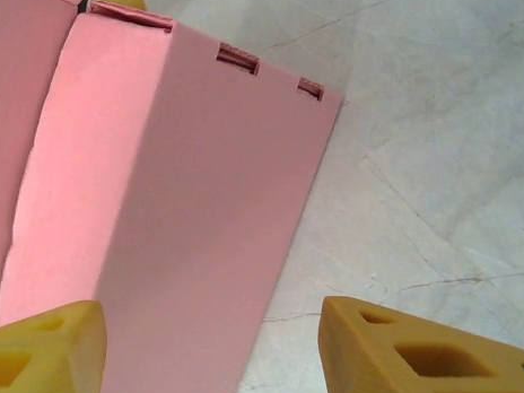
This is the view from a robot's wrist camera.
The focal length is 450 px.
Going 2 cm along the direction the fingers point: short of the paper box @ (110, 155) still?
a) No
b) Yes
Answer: b
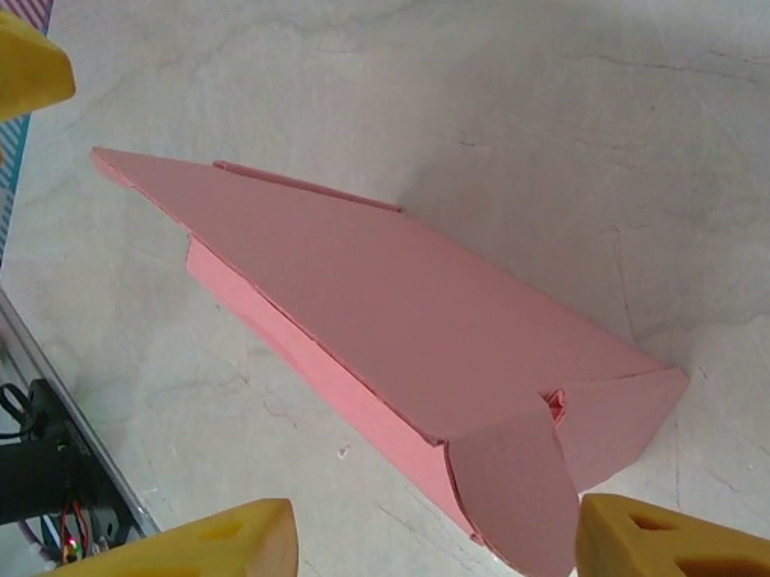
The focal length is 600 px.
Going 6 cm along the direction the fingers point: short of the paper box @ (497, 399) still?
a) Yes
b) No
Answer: b
